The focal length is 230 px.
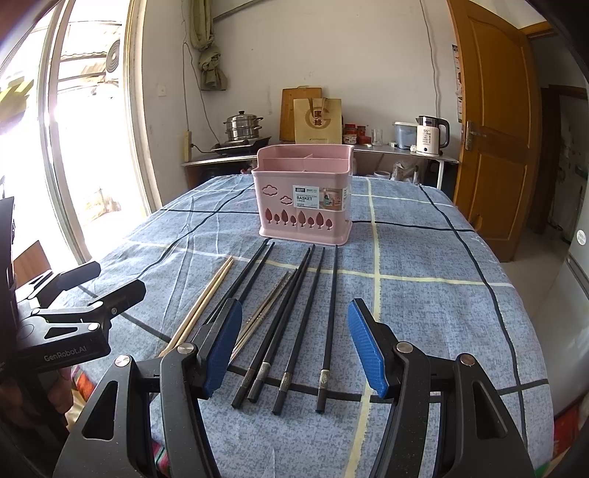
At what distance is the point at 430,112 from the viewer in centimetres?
121.8

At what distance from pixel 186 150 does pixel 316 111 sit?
3.121 ft

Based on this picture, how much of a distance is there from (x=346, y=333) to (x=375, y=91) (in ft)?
5.598

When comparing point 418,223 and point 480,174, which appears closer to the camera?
point 418,223

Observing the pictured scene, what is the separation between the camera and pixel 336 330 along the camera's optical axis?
204 mm

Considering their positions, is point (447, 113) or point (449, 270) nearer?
point (449, 270)

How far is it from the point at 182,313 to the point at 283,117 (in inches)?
66.13

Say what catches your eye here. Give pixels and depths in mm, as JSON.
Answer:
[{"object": "chopsticks", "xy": [302, 330], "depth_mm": 208}, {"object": "pink basket", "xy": [305, 206], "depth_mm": 324}]

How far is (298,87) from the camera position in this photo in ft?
4.623

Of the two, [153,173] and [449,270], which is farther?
[153,173]

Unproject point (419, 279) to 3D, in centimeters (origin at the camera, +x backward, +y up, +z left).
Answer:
(-24.8, -4.0, -15.7)

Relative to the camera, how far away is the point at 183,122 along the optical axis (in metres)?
1.335

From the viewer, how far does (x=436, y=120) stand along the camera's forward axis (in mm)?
931

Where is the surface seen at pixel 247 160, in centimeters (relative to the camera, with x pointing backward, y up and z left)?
(-144.9, 59.2, 31.1)

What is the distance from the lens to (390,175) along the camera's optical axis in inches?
57.98

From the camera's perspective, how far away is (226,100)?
1.567 m

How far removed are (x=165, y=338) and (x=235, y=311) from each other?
0.508 ft

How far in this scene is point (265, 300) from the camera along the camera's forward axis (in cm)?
24.4
